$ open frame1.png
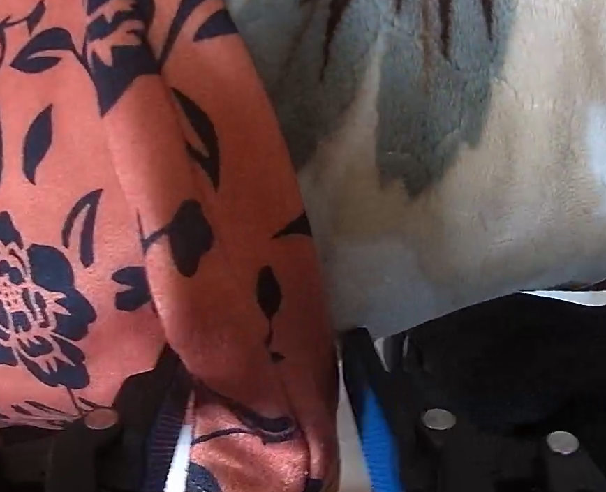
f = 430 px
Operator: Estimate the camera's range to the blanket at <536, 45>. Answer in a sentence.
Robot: The depth is 8.6 centimetres.
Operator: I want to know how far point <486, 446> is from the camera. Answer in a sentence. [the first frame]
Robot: Point <486, 446> sits about 7.2 centimetres away.
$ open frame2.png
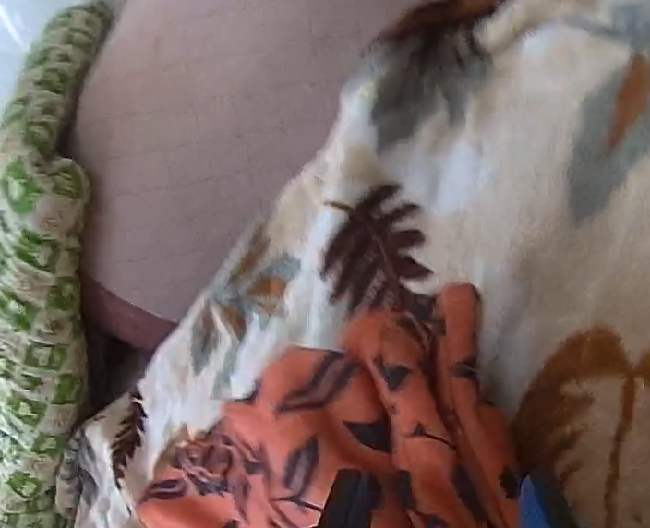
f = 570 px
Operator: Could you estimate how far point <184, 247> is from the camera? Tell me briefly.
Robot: Roughly 50.8 centimetres from the viewpoint.
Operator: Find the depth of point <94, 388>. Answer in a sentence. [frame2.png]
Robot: I'd estimate 61.2 centimetres.
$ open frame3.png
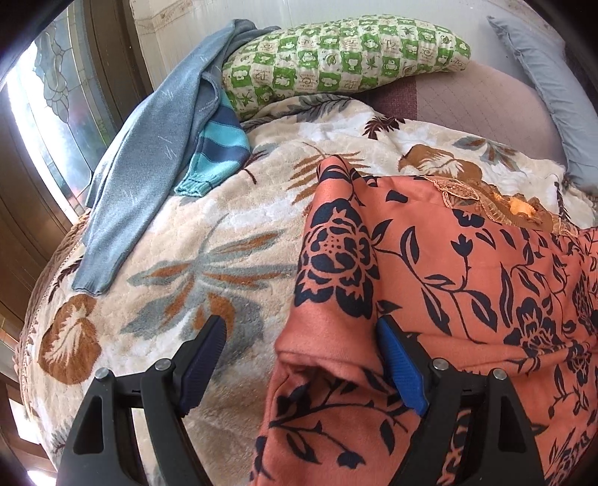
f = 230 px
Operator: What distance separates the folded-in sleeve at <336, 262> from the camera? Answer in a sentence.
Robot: I'd estimate 11.6 centimetres.
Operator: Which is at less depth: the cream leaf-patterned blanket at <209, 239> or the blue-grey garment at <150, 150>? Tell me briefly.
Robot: The cream leaf-patterned blanket, by the look of it.
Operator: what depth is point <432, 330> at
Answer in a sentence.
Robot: The depth is 11.4 centimetres.
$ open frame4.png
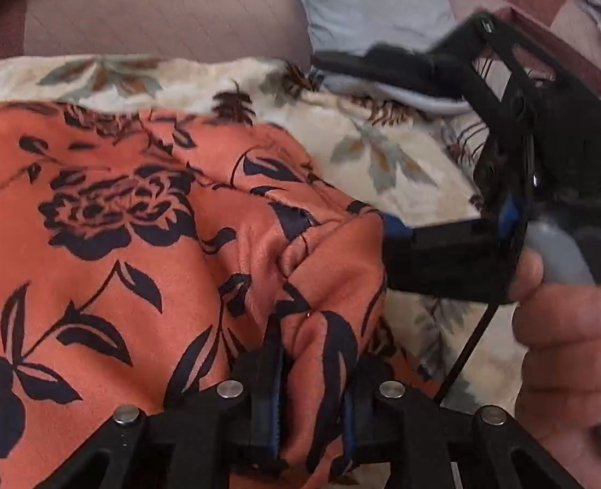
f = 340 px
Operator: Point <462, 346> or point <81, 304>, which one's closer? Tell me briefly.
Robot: Point <81, 304>, it seems.
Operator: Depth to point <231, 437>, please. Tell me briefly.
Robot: Roughly 6.7 centimetres.
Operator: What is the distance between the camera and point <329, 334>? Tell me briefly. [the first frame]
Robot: 10.9 centimetres from the camera.
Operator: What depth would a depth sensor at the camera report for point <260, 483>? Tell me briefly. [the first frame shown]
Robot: 10.0 centimetres.
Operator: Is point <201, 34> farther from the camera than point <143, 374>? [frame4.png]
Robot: Yes.
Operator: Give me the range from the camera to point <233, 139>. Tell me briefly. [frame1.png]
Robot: 9.3 centimetres from the camera.
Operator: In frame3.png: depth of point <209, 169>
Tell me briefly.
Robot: Close to 29.3 centimetres.
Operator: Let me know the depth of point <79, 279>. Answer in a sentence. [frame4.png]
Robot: It's about 11.1 centimetres away.
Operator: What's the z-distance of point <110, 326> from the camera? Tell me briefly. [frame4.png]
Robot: About 10.5 centimetres.
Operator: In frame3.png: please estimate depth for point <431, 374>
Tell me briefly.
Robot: About 6.6 centimetres from the camera.
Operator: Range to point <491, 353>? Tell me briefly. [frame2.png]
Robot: Depth: 21.6 centimetres.
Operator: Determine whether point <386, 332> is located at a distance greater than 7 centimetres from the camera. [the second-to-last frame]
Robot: Yes.
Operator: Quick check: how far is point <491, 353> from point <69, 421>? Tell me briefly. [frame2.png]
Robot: Straight line: 51.7 centimetres.
